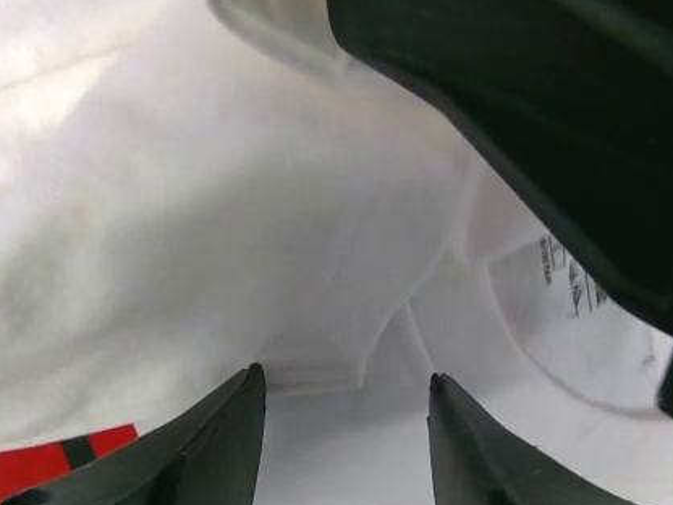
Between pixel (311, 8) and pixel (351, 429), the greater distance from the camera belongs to pixel (351, 429).
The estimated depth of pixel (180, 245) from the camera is 12.7 cm.
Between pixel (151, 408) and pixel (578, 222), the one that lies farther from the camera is pixel (151, 408).
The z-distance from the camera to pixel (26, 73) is 12.3 cm.
